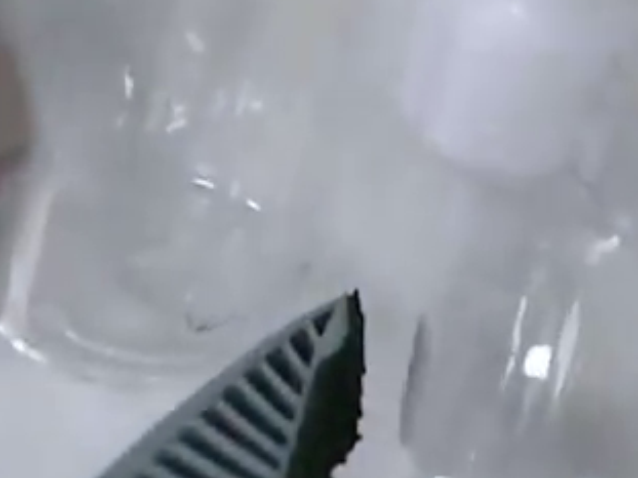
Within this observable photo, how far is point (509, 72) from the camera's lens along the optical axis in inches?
4.43

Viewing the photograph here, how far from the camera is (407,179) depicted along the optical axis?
0.134 metres

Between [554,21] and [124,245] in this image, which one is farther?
[124,245]

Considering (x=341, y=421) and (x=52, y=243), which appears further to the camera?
(x=52, y=243)

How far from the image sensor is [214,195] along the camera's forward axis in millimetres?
150

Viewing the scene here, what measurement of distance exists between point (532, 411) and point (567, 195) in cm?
3.8

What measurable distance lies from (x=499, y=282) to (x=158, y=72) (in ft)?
0.199

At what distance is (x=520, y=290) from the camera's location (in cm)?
13.5

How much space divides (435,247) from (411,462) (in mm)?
42

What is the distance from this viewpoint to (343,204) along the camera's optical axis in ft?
0.461

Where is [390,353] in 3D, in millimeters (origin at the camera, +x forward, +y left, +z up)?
(150, -12, -18)

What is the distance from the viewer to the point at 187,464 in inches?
3.93

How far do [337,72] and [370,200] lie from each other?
0.020m

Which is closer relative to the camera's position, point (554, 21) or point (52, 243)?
point (554, 21)

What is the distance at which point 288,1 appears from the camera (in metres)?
0.130

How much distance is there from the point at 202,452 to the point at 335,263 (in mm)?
50

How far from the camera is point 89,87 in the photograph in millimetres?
151

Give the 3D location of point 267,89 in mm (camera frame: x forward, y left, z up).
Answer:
(138, 8, 22)

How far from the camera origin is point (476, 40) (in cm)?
11.3

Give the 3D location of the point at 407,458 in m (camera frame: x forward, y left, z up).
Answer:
(0.158, -0.015, -0.037)
